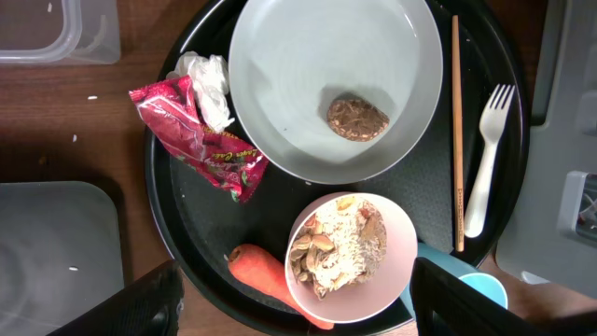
Report the white tissue wad at (206, 70)'s offset above or below the gripper's aim line in the end effector's frame.
A) up 39 mm
B) down 39 mm
Answer: A)
remaining fingertip advance to the white tissue wad at (206, 70)?
A) 97 mm
B) 259 mm
C) 60 mm
D) 158 mm
Answer: D)
Give the straight-line distance between the carrot at (256, 269) and the tool tip.
A) 84 mm
B) 354 mm
C) 725 mm
D) 173 mm
Answer: D)
fingertips to the white fork at (494, 116), forward component along the tool axis only?
A) 225 mm
B) 1040 mm
C) 484 mm
Answer: A)
Can you see if the white tissue wad at (206, 70) is left of the fingertips?
A) No
B) Yes
Answer: B)
State the lateral offset of the white fork at (494, 116) with respect to the gripper tips.
A) right 197 mm
B) left 197 mm
Answer: A)
